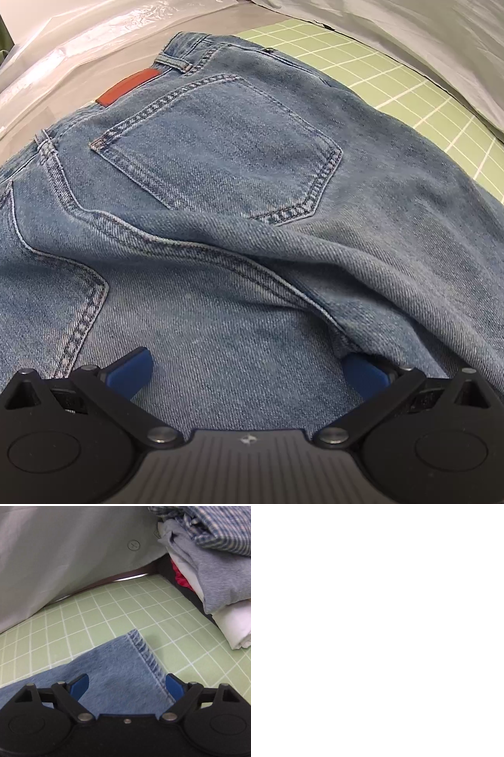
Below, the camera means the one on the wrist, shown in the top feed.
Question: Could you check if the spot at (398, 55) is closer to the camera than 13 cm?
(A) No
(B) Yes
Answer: A

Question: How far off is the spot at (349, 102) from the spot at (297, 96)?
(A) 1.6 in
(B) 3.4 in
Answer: A

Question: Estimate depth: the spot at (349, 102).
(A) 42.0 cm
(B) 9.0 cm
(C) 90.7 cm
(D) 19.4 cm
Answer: D

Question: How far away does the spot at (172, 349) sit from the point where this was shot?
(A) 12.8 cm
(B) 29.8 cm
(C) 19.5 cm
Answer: A

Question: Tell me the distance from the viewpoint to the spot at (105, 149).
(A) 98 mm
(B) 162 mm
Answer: B

